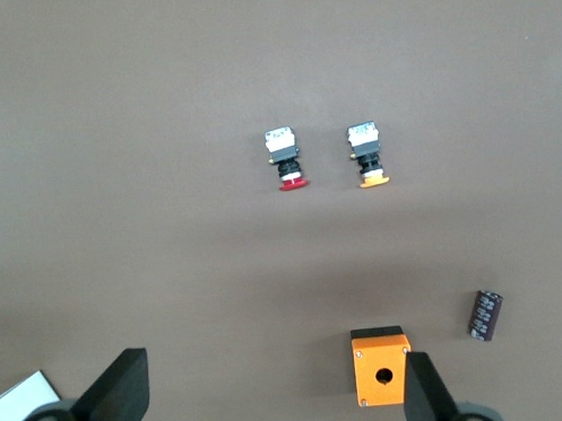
estimated 3D distance, the point at <83, 133> to the point at <69, 173>	6 centimetres.
the point at <331, 186> camera depth	58 centimetres.
Distance (the point at <331, 186>, the point at <458, 288>)	22 centimetres.
the point at <458, 288> depth from viewpoint	59 centimetres.
